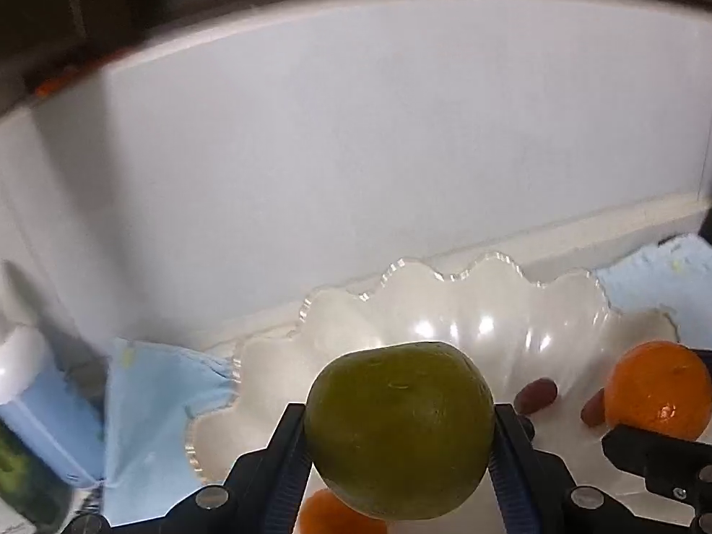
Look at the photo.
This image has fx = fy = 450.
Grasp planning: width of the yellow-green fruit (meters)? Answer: 0.044
